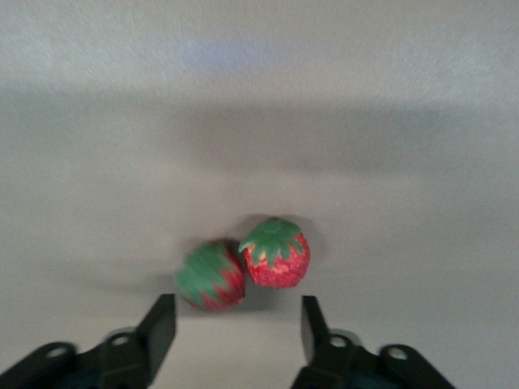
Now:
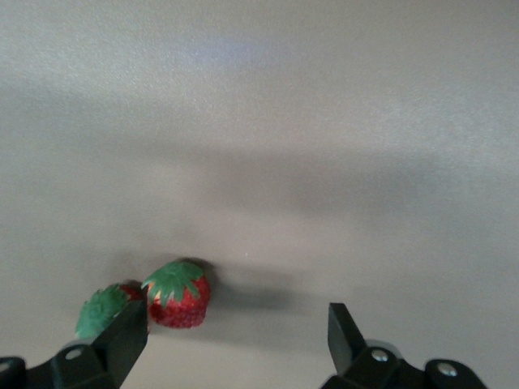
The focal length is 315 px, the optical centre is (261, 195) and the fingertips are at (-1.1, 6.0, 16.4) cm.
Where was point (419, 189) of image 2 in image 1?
out of view
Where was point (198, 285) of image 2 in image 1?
[300, 241]
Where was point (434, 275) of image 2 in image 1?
out of view
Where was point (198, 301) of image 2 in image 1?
[302, 257]
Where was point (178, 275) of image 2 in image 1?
[280, 233]
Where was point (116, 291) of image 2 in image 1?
[210, 257]
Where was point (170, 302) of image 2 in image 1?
[278, 261]
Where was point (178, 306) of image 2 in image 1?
[284, 264]
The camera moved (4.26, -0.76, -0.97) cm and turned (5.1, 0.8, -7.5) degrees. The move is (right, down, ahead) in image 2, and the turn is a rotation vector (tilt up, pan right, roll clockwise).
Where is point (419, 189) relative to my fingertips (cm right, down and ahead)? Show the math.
Match in image 1: out of view, so can't triangulate
Depth by eye ≈ 15.8 cm
Right of the camera = (x − centre x) × depth / focal length = (419 − 261) × 15.8 / 315 = 7.9 cm
Down from the camera = (y − centre y) × depth / focal length = (189 − 195) × 15.8 / 315 = -0.3 cm
Offset = (right, down, depth) − fingertips = (7.9, -0.3, 15.8) − (-1.1, 6.0, 16.4) = (9.0, -6.3, -0.6) cm
Is that point where the fingertips would close? no
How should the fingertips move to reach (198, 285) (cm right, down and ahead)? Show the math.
Match in image 1: (300, 241)
Lens distortion: small
Corrected for the turn = (300, 241) rotated by (-5.1, -0.8, 7.5) degrees = (288, 274)
Parallax in x = 288 − 198 = 90 px
Pixels from centre = 288 − 261 = 27 px
Depth = (focal length × move right − pixels from centre × move ahead) / parallax = (315 × 4.26 − 27 × (-0.97)) / 90 = (1341.9 − (-26.19)) / 90 = 1368.09 / 90 = 15.2 cm
Right of the camera = (x − centre x) × depth / focal length = (198 − 261) × 15.2 / 315 = -3.0 cm
Down from the camera = (y − centre y) × depth / focal length = (285 − 195) × 15.2 / 315 = 4.3 cm
Offset = (right, down, depth) − fingertips = (-3.0, 4.3, 15.2) − (-1.1, 6.0, 16.4) = (-1.9, -1.7, -1.2) cm
Is that point where the fingertips would close? maybe
